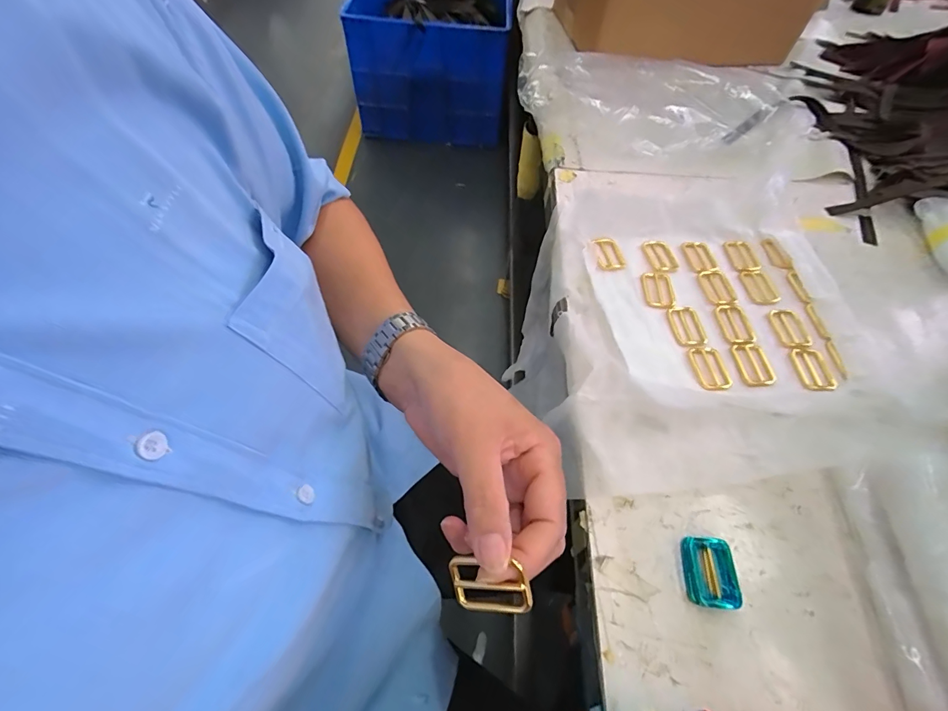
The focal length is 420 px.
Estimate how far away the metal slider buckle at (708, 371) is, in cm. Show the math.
Edge pixels: (696, 347), (718, 390)
True size ≈ 4.5 cm
Size in the image = √((718 - 696)² + (390 - 347)²) = 48 px
Depth = focal length × true size / size in the image = 420 × 4.5 / 48 = 39.4 cm
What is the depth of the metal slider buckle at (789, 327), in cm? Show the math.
Edge pixels: (779, 309), (799, 348)
True size ≈ 4.4 cm
Size in the image = √((799 - 779)² + (348 - 309)²) = 44 px
Depth = focal length × true size / size in the image = 420 × 4.4 / 44 = 42.0 cm
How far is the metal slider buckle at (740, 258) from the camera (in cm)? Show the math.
Edge pixels: (733, 241), (751, 272)
True size ≈ 4.1 cm
Size in the image = √((751 - 733)² + (272 - 241)²) = 36 px
Depth = focal length × true size / size in the image = 420 × 4.1 / 36 = 47.8 cm
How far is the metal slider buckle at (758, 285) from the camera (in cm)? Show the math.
Edge pixels: (749, 270), (768, 305)
True size ≈ 4.3 cm
Size in the image = √((768 - 749)² + (305 - 270)²) = 40 px
Depth = focal length × true size / size in the image = 420 × 4.3 / 40 = 45.1 cm
